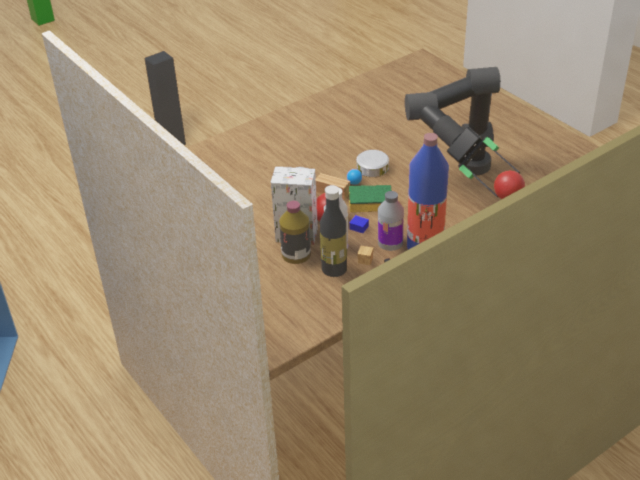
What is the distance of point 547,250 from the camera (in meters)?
1.846

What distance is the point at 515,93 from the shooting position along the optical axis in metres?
4.040

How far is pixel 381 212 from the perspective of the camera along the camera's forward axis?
2.217 m

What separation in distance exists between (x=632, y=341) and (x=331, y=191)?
34.11 inches

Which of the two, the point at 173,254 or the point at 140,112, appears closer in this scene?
the point at 140,112

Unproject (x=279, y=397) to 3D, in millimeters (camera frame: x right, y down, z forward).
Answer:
(-119, 464, 2809)

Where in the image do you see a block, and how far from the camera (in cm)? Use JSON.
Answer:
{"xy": [330, 180], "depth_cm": 242.7}

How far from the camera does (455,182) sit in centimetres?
247.2

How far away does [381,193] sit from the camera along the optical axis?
2.392 meters

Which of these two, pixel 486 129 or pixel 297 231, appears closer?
pixel 297 231

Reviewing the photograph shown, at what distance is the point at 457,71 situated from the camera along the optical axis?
290.5cm

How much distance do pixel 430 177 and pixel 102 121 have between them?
737mm

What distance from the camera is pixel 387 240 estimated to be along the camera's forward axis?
2253mm

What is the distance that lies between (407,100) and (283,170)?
0.357 meters

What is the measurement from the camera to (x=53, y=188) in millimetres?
3644

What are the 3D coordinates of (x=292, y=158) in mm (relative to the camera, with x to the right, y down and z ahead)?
(-74, -221, 2578)

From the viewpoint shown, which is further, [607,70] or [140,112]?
[607,70]

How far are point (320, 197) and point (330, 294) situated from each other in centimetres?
28.1
